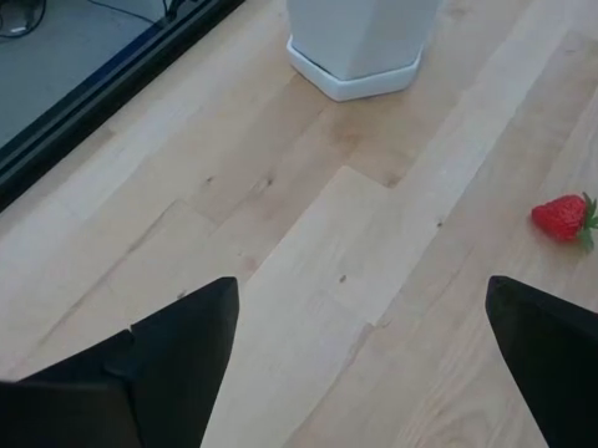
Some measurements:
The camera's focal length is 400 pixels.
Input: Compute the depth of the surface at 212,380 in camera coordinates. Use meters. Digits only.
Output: 0.090
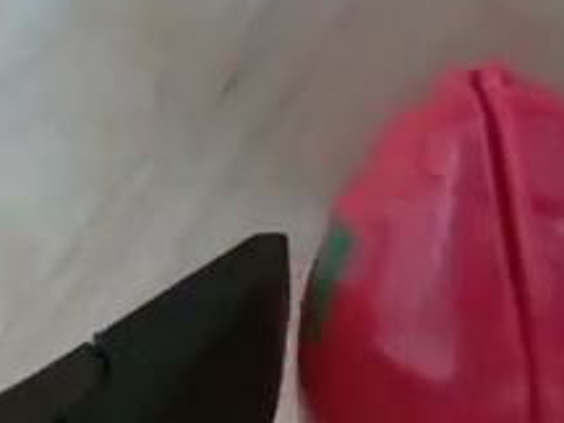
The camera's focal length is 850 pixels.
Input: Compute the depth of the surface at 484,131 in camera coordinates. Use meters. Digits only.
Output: 0.089
